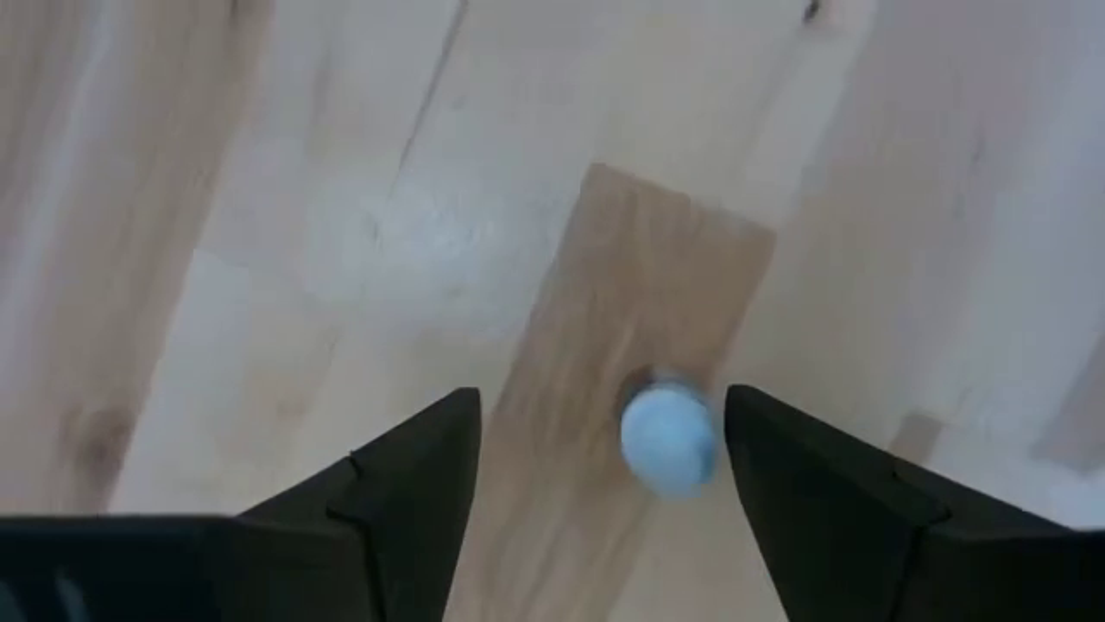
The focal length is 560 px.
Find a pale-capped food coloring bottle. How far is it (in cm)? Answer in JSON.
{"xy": [667, 437], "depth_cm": 10.8}
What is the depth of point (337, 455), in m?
0.142
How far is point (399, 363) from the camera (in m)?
0.138
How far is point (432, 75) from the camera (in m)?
0.130
